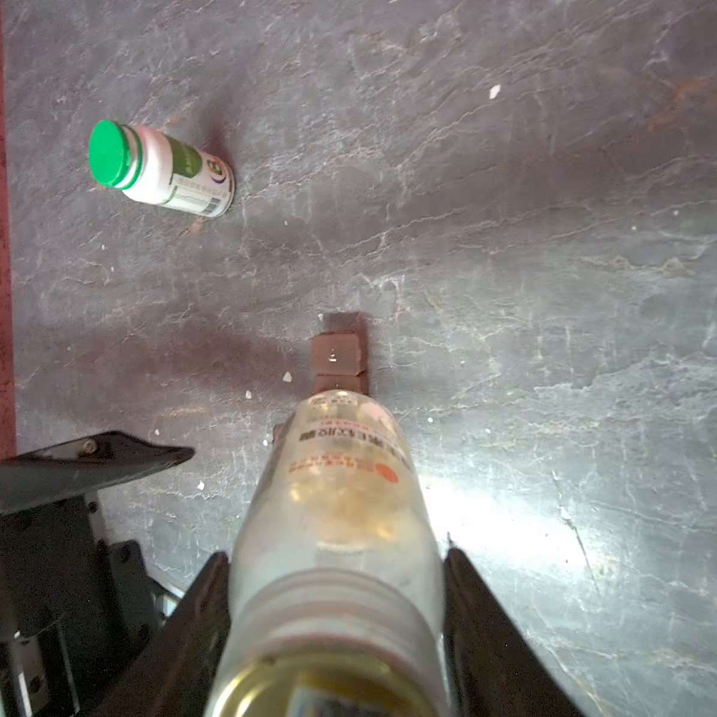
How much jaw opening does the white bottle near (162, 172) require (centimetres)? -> 4.8 centimetres
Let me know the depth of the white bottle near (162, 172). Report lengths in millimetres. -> 296 millimetres
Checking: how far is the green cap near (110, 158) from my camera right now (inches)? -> 10.9 inches
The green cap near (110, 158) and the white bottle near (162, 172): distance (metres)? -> 0.034 metres
